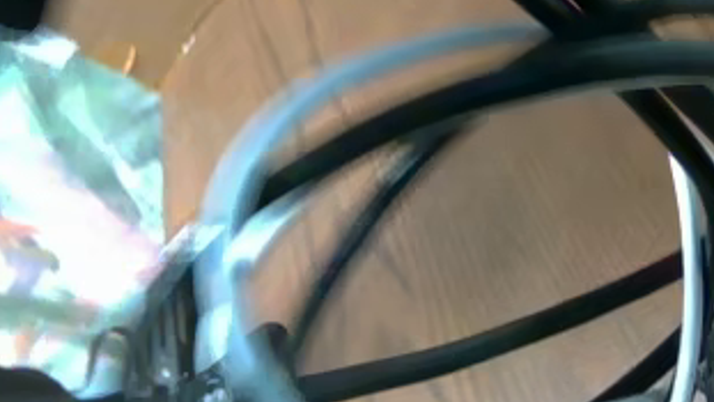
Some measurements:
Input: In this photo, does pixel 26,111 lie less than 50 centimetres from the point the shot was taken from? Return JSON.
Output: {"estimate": false}
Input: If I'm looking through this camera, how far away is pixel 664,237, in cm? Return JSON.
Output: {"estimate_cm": 31.5}
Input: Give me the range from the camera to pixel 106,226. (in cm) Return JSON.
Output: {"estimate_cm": 112.6}
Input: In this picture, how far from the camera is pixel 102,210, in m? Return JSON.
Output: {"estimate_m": 1.107}
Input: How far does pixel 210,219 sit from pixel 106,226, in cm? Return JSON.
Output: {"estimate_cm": 46.7}
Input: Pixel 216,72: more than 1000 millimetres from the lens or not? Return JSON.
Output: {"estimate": false}
